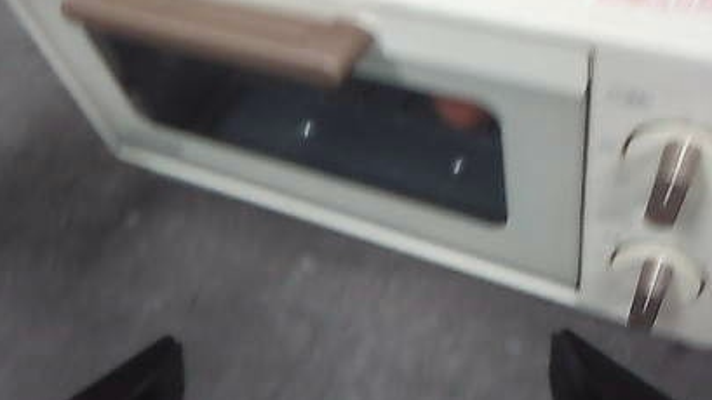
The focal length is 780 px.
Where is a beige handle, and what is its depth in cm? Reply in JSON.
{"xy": [310, 51], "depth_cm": 28.2}
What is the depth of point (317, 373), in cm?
40.9
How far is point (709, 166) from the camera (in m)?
0.261
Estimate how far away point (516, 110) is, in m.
0.291
